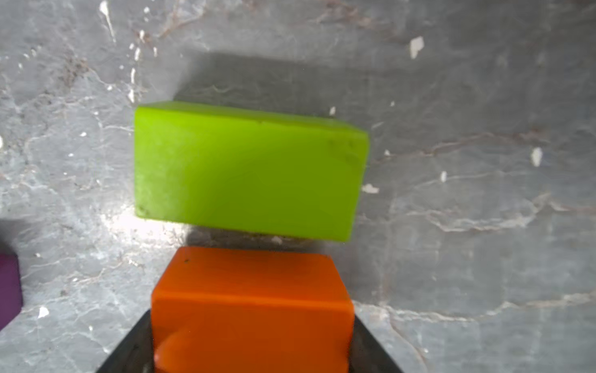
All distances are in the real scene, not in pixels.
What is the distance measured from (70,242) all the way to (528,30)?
0.179 meters

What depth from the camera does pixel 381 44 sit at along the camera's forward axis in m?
0.092

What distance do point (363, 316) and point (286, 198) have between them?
3.07 inches

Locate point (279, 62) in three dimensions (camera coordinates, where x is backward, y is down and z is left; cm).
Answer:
(-8.9, -3.9, 0.7)

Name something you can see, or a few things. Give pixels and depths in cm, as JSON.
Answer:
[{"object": "loose green brick", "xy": [250, 173], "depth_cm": 6.9}, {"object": "orange brick", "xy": [252, 319], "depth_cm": 8.2}]

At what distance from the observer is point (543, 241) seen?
0.405ft

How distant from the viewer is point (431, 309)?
5.05 inches

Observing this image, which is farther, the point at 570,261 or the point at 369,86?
the point at 570,261

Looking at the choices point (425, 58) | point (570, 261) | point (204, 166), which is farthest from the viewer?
point (570, 261)

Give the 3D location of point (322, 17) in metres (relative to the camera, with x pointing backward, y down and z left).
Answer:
(-0.086, -0.051, -0.007)

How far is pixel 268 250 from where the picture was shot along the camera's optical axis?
0.110 m

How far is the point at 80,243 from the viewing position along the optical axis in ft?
0.324

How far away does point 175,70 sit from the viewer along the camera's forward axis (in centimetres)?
8.5

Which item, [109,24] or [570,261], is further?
[570,261]

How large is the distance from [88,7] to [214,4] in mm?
41

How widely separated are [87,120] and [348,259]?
0.365 ft

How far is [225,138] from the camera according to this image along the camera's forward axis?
6.5 centimetres

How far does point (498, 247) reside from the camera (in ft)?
0.401
